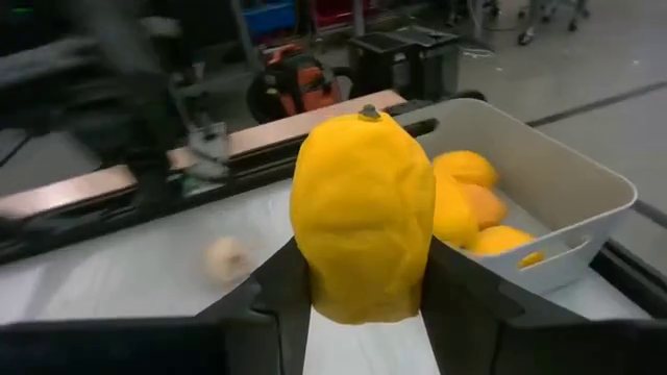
Query: So how far away from us is the surface at (501,177) in this picture? Roughly is fine.
Result: 0.34m
Query: Is the surface at (201,222) at less than 0.3m from the camera?
Result: no
Query: Along the viewing direction, how far away is the surface at (151,217)? Roughly is fine.
Result: 0.42m
Query: Does the gap between the lens and the surface at (199,136) exceed 0.2m?
Result: yes
Query: Distance of the surface at (560,110) from the lens? Roughly is fine.
Result: 2.23m
Query: camera to the surface at (218,199) distance pls
Roughly is fine.
Result: 0.44m
Query: Where along the depth axis is the surface at (237,23), counting from the camera? Roughly is fine.
Result: 2.16m
Query: In the actual world, the surface at (218,199) is how far from the surface at (199,136)? Roughly is fine.
Result: 0.12m
